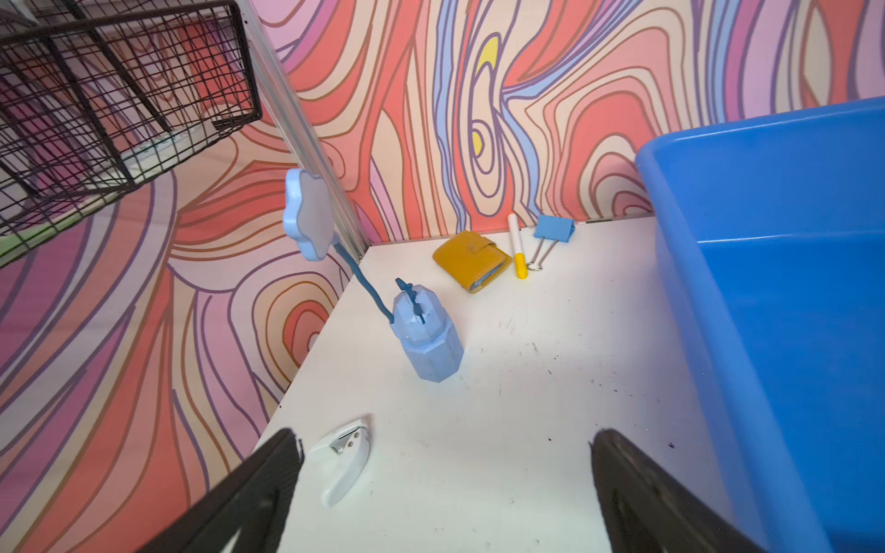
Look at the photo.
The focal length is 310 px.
To line up with the blue bottle-shaped lamp at pixel [431, 334], the gripper must shift left.
Lining my fingers up with the basket at pixel [790, 287] takes a sideways move of 13 in to the right.
In the pointing direction, the distance still to close between the jaws and the blue bottle-shaped lamp at pixel [431, 334] is 7 in.
The camera's distance to the basket at pixel [790, 287] comes out to 12 in.
